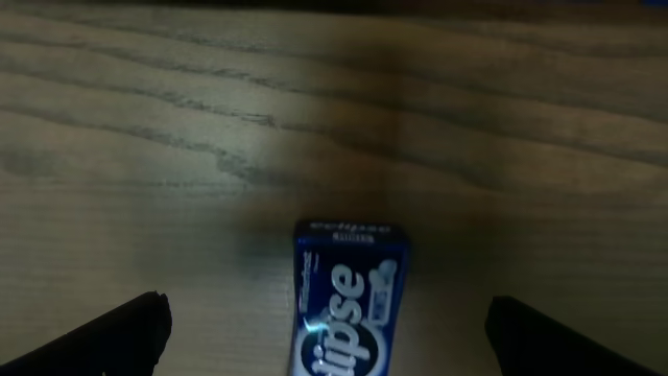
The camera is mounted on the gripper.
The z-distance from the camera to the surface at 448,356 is 5.7 inches.
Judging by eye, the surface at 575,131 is 5.0 inches from the camera.
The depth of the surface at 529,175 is 5.1 inches.
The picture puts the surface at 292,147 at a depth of 5.0 inches.
